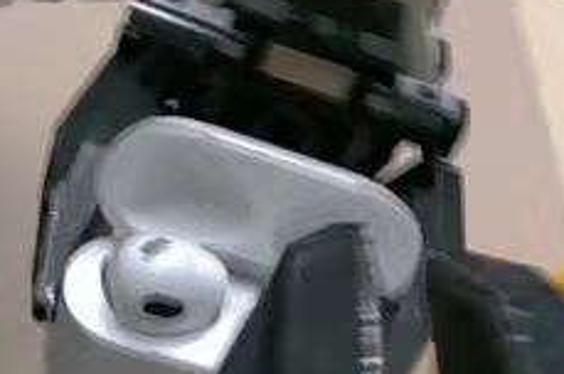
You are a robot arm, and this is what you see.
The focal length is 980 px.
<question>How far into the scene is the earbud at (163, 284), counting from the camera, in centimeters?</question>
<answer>14.9</answer>
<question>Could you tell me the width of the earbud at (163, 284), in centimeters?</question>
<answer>1.9</answer>
